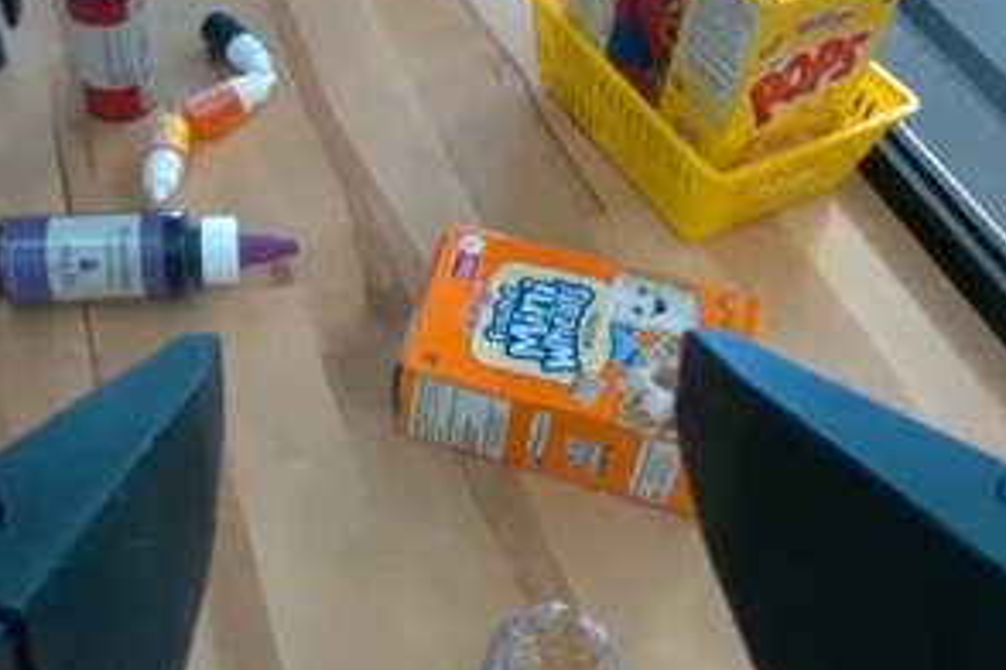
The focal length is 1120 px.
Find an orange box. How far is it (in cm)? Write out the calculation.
Pixel: (538, 367)
Edge pixels: (544, 474), (603, 260)
Apparent size = sqrt((603 - 544)^2 + (474 - 260)^2) = 222 px
Real size: about 8.3 cm
Distance from the camera = focal length * real size / apparent size = 1120 * 8.3 / 222 = 41.9 cm
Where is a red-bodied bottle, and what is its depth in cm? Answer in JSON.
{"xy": [107, 35], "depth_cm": 49.6}
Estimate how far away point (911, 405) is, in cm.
43.3
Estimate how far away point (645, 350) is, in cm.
39.5
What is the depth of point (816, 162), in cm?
47.5
